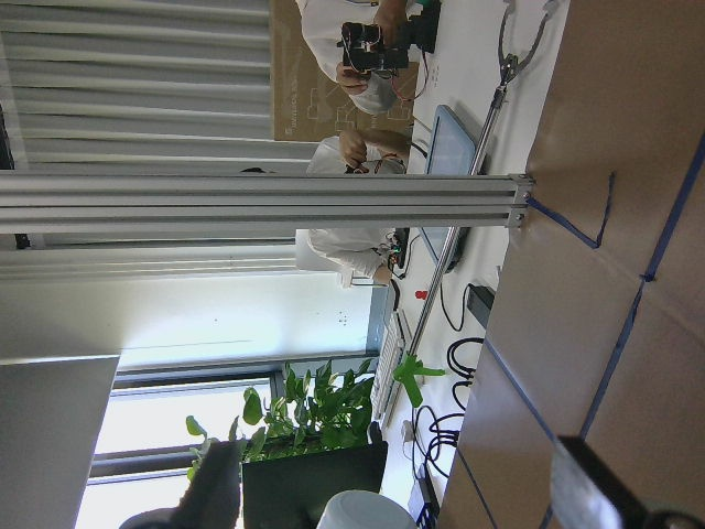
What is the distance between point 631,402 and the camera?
1.636 feet

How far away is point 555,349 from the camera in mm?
619

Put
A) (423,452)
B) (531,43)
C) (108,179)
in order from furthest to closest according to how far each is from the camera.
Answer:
(423,452)
(531,43)
(108,179)

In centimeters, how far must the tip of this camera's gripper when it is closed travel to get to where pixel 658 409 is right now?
41.3

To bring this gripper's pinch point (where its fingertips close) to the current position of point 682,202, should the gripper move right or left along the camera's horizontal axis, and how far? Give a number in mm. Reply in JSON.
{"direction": "right", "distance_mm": 268}

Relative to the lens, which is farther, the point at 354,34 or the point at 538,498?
the point at 354,34

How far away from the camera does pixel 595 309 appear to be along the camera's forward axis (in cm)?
54.6

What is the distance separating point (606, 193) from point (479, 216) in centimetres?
15.8

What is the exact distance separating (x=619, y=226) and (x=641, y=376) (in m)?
0.146

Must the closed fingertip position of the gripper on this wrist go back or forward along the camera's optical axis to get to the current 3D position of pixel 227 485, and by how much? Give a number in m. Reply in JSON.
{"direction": "back", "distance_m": 0.029}

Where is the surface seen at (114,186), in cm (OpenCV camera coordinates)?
(-25.3, -8.2, 53.7)

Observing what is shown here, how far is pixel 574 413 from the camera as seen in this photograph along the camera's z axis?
23.13 inches

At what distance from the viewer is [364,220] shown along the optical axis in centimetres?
61.4

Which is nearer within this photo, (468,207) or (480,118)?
(468,207)

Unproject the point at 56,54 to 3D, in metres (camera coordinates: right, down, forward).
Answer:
(-1.763, -1.242, 3.014)

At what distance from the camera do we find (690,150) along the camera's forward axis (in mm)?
426

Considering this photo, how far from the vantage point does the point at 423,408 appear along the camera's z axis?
4.228 ft

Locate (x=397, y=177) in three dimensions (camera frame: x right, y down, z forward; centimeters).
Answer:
(5.0, -10.3, 60.9)

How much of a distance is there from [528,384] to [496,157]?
406 mm

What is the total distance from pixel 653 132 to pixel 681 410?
24.7 cm

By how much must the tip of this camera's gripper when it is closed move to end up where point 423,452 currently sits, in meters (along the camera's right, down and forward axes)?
(0.157, 0.405, 1.101)

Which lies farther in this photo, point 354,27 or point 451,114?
point 354,27

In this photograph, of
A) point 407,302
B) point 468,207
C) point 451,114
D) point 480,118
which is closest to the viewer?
point 468,207

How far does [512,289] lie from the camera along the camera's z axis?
0.708 metres

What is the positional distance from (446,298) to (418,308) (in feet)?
0.614

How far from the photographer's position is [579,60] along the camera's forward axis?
55.6 centimetres

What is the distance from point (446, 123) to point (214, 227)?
0.599 m
